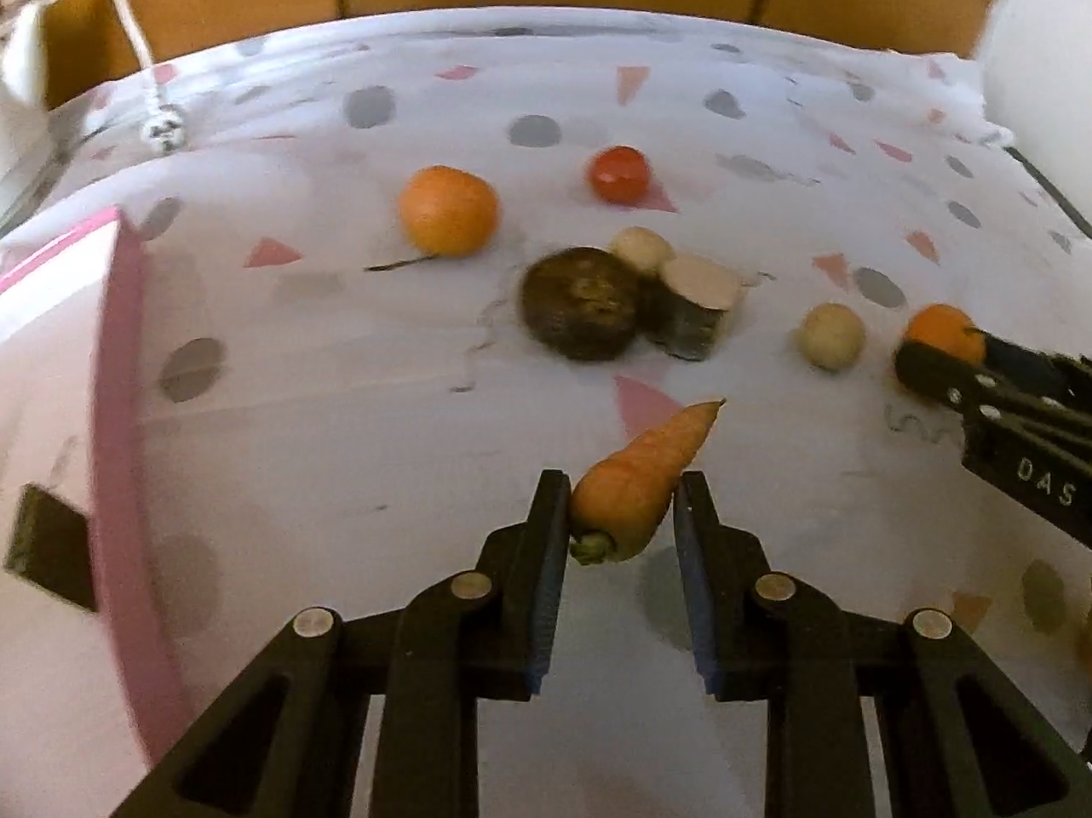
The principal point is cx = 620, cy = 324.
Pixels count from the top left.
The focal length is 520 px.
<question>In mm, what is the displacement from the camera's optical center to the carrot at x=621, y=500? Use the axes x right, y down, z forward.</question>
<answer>(0, 34, 110)</answer>
